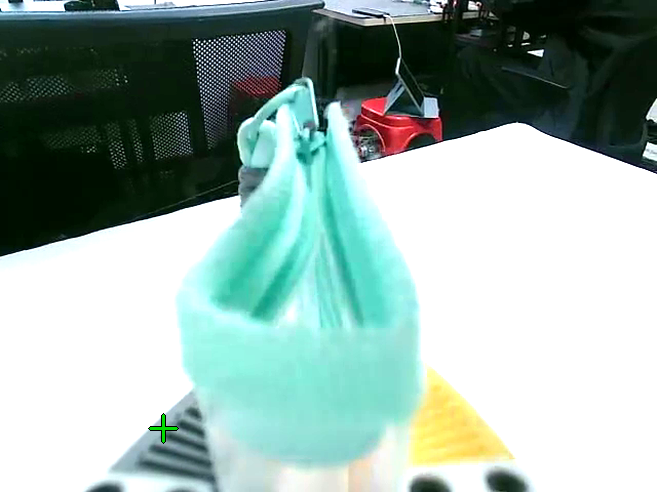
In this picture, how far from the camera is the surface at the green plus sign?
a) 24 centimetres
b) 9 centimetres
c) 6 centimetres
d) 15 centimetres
b
